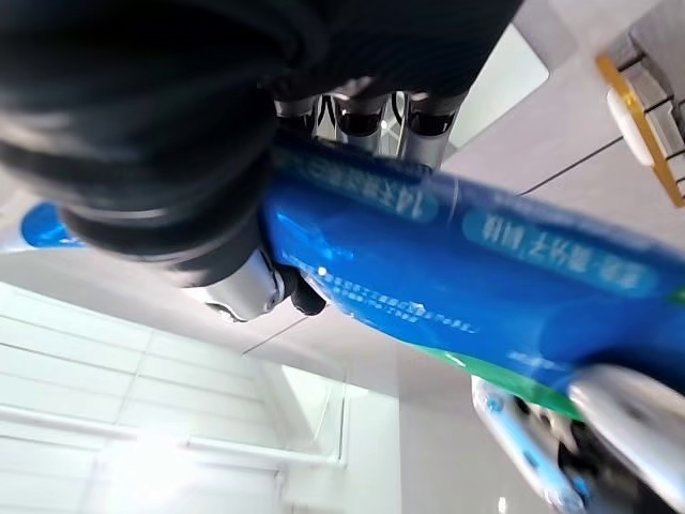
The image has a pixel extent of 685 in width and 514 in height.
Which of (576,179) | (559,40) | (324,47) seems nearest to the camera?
(324,47)

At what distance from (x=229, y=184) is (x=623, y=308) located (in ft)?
0.333

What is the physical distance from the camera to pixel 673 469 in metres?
0.063

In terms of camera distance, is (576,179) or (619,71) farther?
(576,179)

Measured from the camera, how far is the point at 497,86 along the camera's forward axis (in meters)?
0.556

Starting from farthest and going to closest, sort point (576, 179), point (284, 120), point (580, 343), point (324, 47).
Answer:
point (576, 179)
point (284, 120)
point (580, 343)
point (324, 47)

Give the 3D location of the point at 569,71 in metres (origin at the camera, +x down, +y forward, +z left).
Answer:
(-0.313, 0.527, -0.379)

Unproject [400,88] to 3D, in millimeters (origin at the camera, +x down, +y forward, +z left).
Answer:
(-45, 83, -18)

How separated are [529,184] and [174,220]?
79.9 cm

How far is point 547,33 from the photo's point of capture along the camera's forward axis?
48.9 centimetres

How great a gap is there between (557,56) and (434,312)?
0.614 m

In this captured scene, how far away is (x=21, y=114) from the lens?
48 millimetres

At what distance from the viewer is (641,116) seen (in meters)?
0.499

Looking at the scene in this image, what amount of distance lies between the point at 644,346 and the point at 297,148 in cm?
10.5

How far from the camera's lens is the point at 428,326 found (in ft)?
0.364

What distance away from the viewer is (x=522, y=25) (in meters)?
0.484

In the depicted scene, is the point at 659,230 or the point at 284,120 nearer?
the point at 284,120

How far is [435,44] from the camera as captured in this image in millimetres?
70

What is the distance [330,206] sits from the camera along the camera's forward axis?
4.36 inches

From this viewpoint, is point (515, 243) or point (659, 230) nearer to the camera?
point (515, 243)

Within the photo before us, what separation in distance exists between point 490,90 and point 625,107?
0.190 meters

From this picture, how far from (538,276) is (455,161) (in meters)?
0.647

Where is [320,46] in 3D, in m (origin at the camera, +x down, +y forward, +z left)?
(-0.042, 0.064, 0.001)
